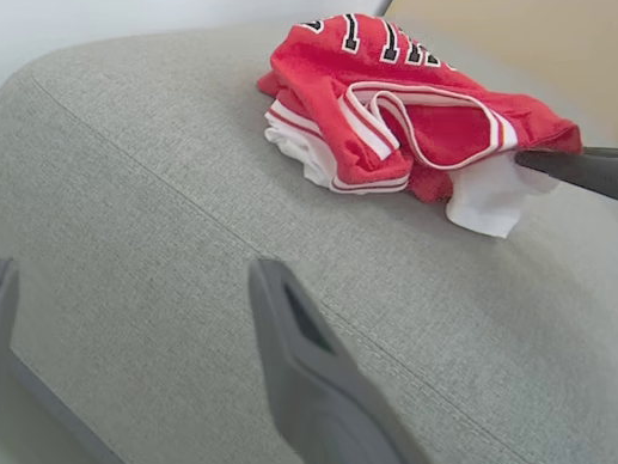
So is point 294,194 further from the camera than 70cm, would you say? (yes/no)
Answer:
no
Not the pixel distance, the real one: how far is point 120,218 from point 601,331? Give it in cm.
Answer:
34.0cm
How far does point 326,109 lie from the point of view of this shot? Give it in cm.
Answer:
39.7cm
How far does point 159,377 lie from the point of view of this shot? Give it in cm.
Answer:
39.0cm
distance camera point 467,352
Give it in cm.
Answer:
38.3cm
Please report the distance between the lens and point 120,218. Give it in cm.
Answer:
37.9cm
